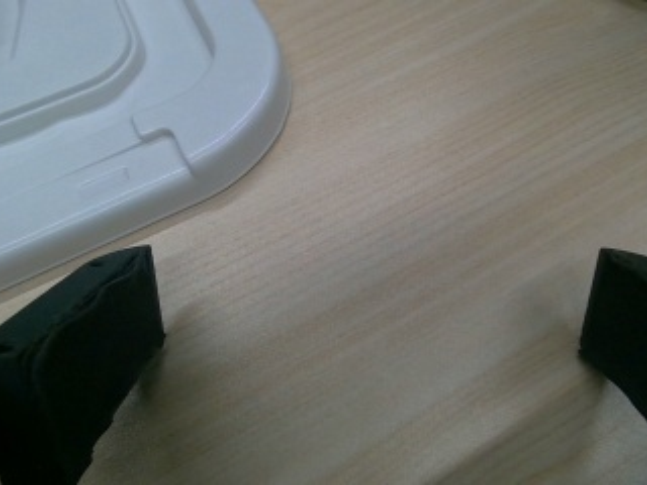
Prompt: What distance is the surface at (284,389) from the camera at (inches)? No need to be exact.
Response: The depth is 4 inches.

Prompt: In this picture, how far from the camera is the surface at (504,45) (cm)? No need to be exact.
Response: About 14 centimeters from the camera.

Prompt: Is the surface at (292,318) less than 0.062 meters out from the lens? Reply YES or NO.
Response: NO

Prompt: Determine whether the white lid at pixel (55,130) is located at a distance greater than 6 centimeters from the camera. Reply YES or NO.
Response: YES

